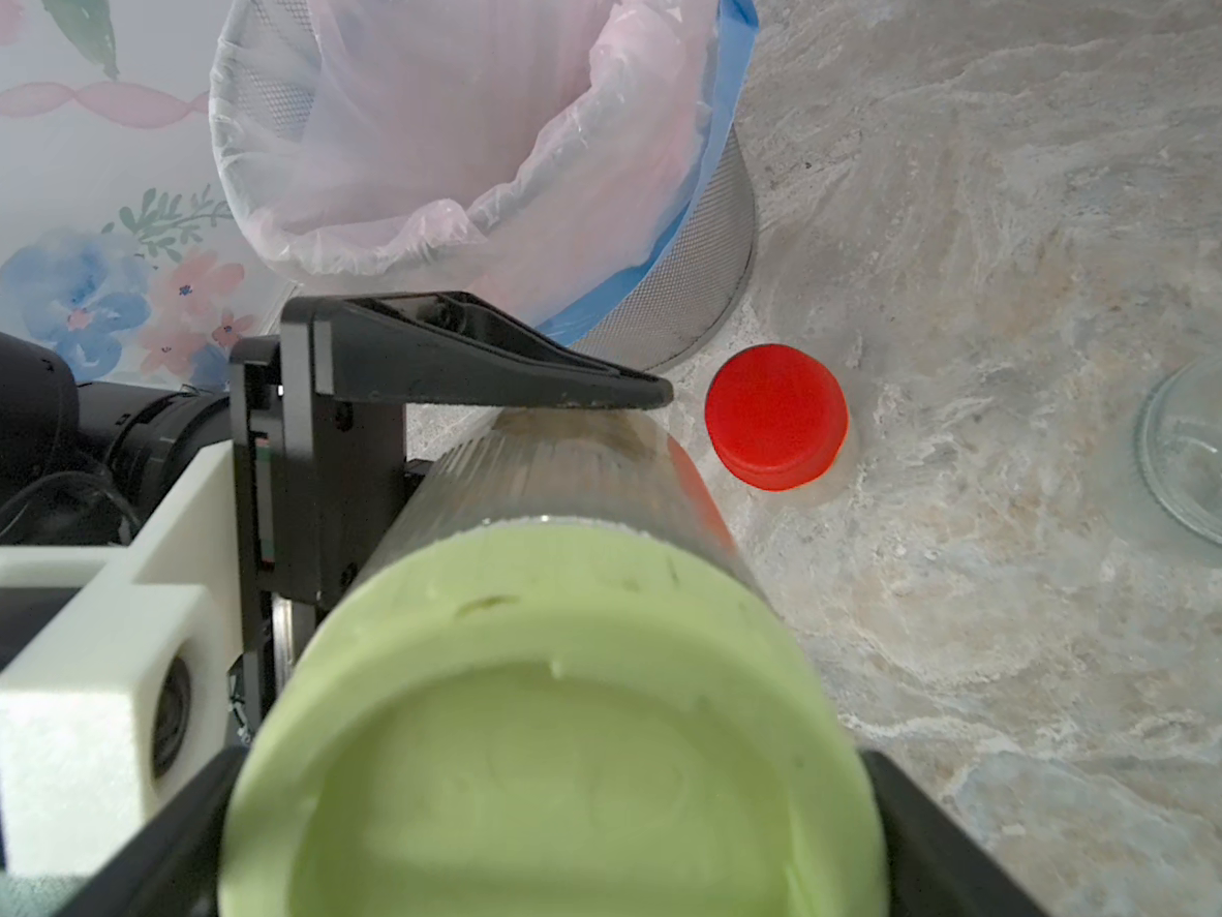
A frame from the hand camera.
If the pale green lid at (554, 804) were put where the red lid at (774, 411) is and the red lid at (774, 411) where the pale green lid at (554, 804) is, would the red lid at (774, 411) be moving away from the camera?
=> No.
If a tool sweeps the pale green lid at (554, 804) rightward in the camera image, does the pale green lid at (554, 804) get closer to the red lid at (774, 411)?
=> Yes.
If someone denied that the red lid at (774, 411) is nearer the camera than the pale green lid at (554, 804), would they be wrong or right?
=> Right.
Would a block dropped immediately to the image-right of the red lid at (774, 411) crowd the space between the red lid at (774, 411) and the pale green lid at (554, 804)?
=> No.
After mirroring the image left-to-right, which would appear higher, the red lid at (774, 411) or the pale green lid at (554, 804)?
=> The red lid.
